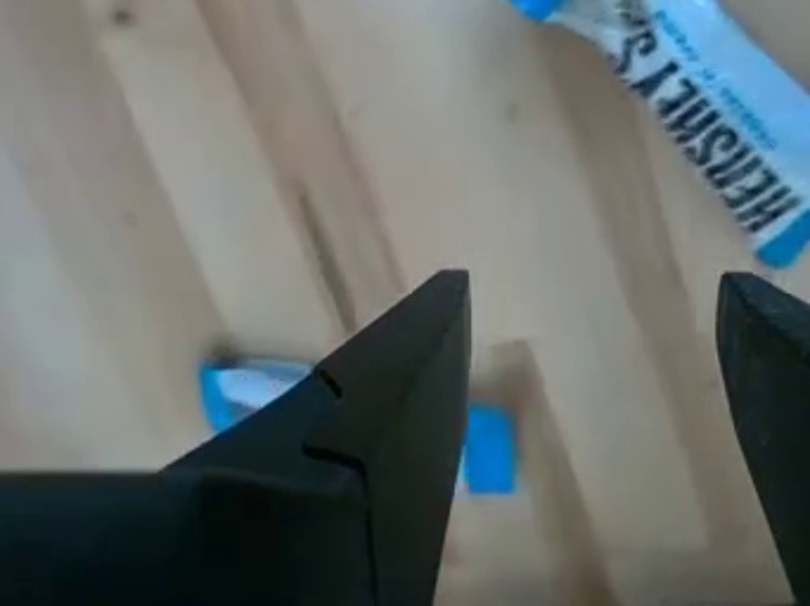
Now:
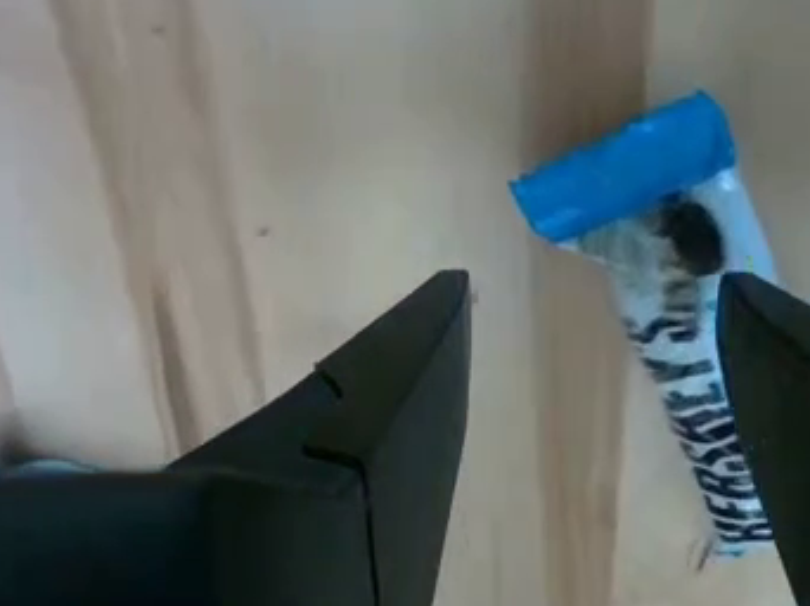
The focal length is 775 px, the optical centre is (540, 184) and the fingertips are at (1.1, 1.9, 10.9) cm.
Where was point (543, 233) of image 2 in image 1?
[532, 15]
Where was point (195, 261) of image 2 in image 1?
[320, 160]
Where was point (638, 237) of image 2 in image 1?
out of view
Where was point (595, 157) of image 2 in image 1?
out of view
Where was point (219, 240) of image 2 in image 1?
[331, 131]
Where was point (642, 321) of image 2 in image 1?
[618, 50]
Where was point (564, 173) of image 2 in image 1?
out of view
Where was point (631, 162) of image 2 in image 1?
out of view
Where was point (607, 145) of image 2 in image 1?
out of view
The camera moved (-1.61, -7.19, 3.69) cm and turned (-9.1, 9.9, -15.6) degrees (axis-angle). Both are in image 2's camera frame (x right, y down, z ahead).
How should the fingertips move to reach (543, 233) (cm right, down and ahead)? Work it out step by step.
Match in image 1: (532, 15)
Lens distortion: small
Without the rotation = (532, 15) rotated by (9.1, -9.9, 15.6) degrees = (461, -136)
Parallax in y = -136 − 233 = -369 px
Pixels from centre = -136 − 184 = -320 px
Depth = (focal length × move down − pixels from centre × move ahead) ÷ parallax = (775 × (-7.19) − (-320) × 3.69) ÷ (-369) = (-5572.25 − (-1180.8)) ÷ (-369) = -4391.45 ÷ (-369) = 11.9 cm
Right of the camera = (x − centre x) × depth ÷ focal length = (543 − 540) × 11.9 ÷ 775 = 0.0 cm
Down from the camera = (y − centre y) × depth ÷ focal length = (233 − 184) × 11.9 ÷ 775 = 0.8 cm
Offset = (right, down, depth) − fingertips = (0.0, 0.8, 11.9) − (1.1, 1.9, 10.9) = (-1.1, -1.1, 1.0) cm
Between the fingers? maybe
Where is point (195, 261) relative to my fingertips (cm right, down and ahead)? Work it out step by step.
Match in image 1: (320, 160)
Lens distortion: small
Without the rotation = (320, 160) rotated by (9.1, -9.9, 15.6) degrees = (194, -53)
Parallax in y = -53 − 261 = -314 px
Pixels from centre = -53 − 184 = -237 px
Depth = (focal length × move down − pixels from centre × move ahead) ÷ parallax = (775 × (-7.19) − (-237) × 3.69) ÷ (-314) = (-5572.25 − (-874.53)) ÷ (-314) = -4697.72 ÷ (-314) = 15.0 cm
Right of the camera = (x − centre x) × depth ÷ focal length = (195 − 540) × 15.0 ÷ 775 = -6.7 cm
Down from the camera = (y − centre y) × depth ÷ focal length = (261 − 184) × 15.0 ÷ 775 = 1.5 cm
Offset = (right, down, depth) − fingertips = (-6.7, 1.5, 15.0) − (1.1, 1.9, 10.9) = (-7.8, -0.4, 4.1) cm
Between the fingers? no
